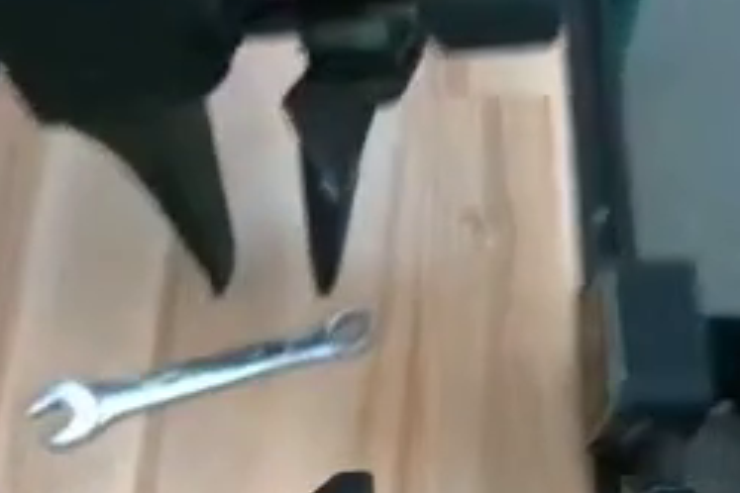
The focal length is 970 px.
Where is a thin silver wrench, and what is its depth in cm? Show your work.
Pixel: (93, 402)
Edge pixels: (65, 414), (371, 316)
Apparent size = sqrt((371 - 65)^2 + (414 - 316)^2) = 321 px
Actual size: about 10.2 cm
Depth = focal length * actual size / apparent size = 970 * 10.2 / 321 = 30.8 cm
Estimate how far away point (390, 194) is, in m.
0.341
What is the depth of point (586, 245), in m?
0.326
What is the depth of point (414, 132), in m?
0.353
